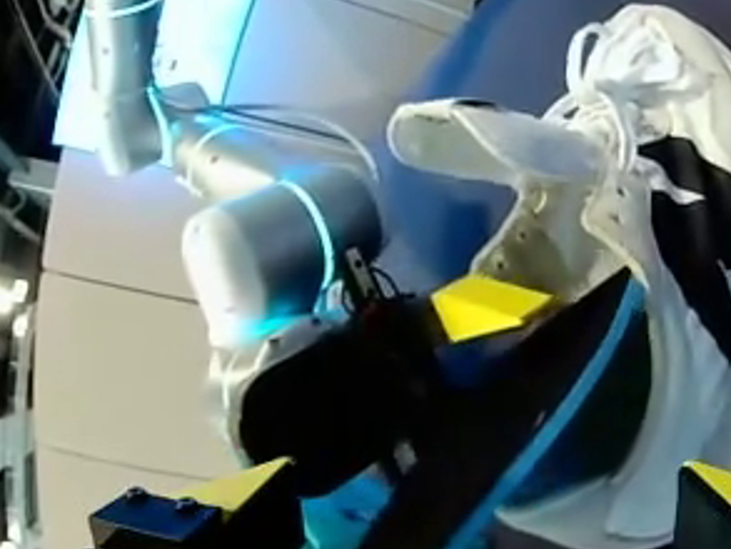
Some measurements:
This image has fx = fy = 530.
(1) How far into the scene is pixel 128,185, counting from the camera (feet)? Number only.
Solution: 7.0
(2) What's the z-distance of pixel 163,318 from the camera (feet)? Number only.
Solution: 7.1
(3) Depth reading at pixel 375,106 (feet)? Number only.
Solution: 8.0
